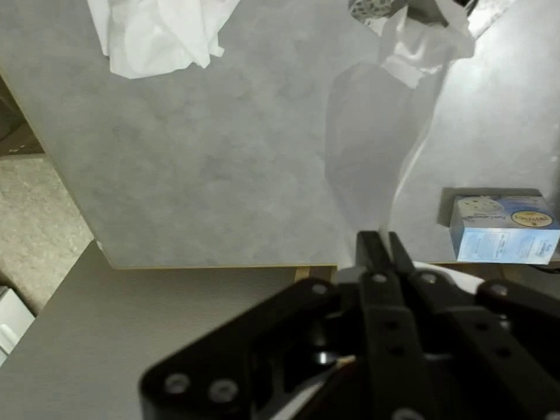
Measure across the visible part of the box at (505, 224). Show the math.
True size ≈ 10.0 cm
Endpoints: (504, 262), (506, 196)
Size in pixels = √((506 − 504)² + (262 − 196)²) = 66 px
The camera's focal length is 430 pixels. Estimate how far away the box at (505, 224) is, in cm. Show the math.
Depth = focal length × true size / size in pixels = 430 × 10.0 / 66 = 65.2 cm
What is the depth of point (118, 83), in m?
0.629
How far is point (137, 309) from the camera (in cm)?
96.3
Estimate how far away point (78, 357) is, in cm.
89.1
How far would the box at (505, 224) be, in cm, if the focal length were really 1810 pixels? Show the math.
Depth = focal length × true size / size in pixels = 1810 × 10.0 / 66 = 274.2 cm
